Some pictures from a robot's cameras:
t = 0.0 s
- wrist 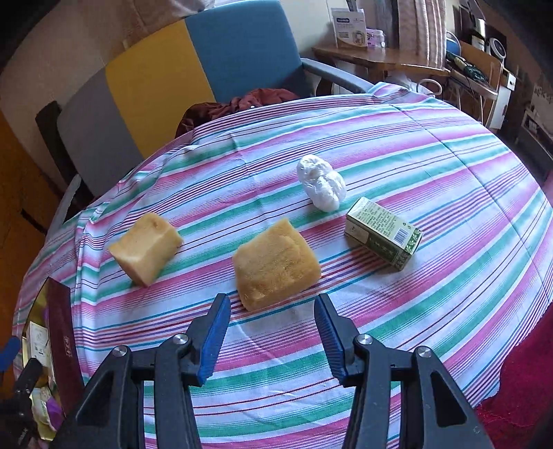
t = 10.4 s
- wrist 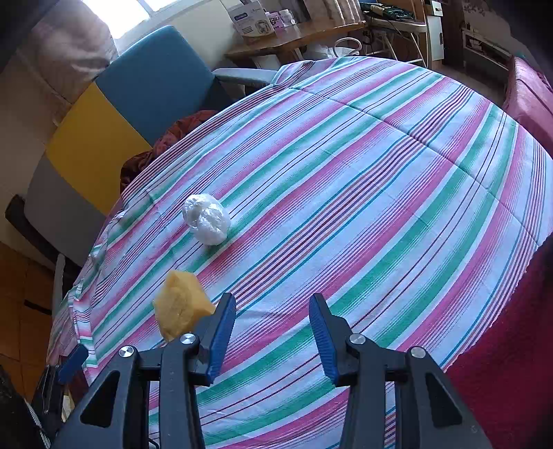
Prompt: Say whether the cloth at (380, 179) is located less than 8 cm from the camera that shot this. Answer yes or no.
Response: no

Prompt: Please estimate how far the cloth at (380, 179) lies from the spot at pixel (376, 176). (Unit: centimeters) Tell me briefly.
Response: approx 0.5 cm

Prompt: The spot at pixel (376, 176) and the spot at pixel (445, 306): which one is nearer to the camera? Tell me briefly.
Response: the spot at pixel (445, 306)

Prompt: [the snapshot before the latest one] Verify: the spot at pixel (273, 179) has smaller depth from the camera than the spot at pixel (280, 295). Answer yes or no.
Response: no

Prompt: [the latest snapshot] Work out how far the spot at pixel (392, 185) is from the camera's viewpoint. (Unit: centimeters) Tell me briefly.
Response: Maybe 18.3 cm.

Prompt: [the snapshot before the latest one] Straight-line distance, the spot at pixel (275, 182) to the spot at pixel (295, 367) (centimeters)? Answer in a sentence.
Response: It comes to 20.9 cm.

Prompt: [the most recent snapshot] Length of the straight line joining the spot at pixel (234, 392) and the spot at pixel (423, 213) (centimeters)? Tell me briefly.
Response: About 23.8 cm.

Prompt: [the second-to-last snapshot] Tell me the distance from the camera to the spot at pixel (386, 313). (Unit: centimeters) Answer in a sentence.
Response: That's 15.6 cm.

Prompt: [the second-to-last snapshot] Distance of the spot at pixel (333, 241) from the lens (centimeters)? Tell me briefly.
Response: Somewhere near 20.4 cm.

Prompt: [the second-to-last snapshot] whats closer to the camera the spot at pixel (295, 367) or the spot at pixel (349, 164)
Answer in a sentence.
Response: The spot at pixel (295, 367) is the nearer one.

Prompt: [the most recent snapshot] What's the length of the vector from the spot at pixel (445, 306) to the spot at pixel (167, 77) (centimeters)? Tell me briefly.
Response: Roughly 95.7 cm in a straight line.

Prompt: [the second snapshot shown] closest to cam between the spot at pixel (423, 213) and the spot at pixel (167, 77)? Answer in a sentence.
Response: It looks like the spot at pixel (423, 213) is nearer.

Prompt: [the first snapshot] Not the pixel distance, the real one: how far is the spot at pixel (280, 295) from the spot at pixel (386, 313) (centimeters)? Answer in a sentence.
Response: It comes to 9.3 cm.

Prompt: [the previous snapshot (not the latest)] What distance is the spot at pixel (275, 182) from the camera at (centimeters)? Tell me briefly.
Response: 26.1 cm or so.

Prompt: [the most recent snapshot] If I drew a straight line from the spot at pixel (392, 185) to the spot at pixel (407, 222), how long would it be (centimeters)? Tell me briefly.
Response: Just about 4.4 cm.

